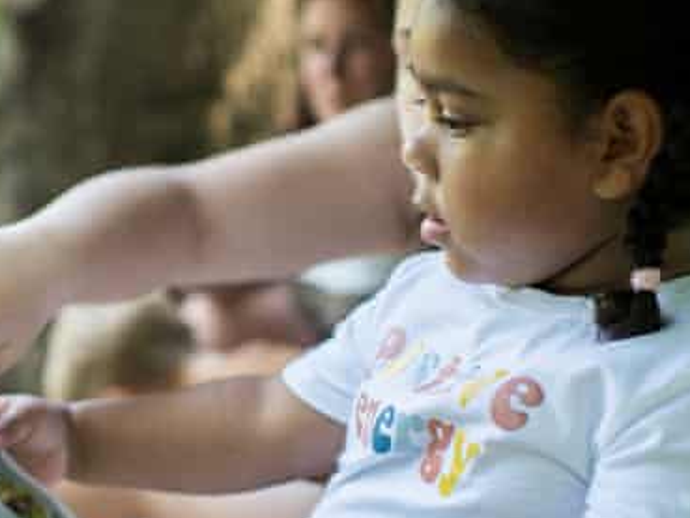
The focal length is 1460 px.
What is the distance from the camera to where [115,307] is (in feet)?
9.40

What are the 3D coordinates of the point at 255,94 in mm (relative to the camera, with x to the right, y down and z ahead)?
(-257, -471, 4157)

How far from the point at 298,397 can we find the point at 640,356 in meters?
0.50

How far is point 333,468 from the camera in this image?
5.62 ft

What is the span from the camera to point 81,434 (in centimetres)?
168

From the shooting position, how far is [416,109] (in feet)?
4.77

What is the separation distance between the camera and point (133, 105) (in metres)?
3.96

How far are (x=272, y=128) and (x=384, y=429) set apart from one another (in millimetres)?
2859

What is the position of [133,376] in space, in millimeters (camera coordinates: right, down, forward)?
(-418, 233, 2873)

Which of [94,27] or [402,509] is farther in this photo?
[94,27]

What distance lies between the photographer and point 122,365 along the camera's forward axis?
2875mm

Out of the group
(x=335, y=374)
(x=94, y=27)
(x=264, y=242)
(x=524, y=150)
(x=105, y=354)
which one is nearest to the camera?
(x=524, y=150)

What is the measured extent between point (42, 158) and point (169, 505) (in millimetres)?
1933

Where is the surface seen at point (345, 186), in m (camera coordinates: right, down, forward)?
(0.00, -0.10, 1.95)

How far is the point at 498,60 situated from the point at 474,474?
1.18 ft

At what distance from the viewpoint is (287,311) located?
3165 mm

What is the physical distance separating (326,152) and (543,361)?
2.33 ft

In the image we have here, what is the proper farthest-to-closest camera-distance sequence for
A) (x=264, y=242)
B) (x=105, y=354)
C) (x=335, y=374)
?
1. (x=105, y=354)
2. (x=264, y=242)
3. (x=335, y=374)

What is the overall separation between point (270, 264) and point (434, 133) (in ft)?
2.22

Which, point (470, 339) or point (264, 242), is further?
point (264, 242)

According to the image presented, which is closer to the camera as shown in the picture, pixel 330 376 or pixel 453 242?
pixel 453 242

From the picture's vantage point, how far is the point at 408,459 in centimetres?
138

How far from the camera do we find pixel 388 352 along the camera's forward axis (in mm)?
1484
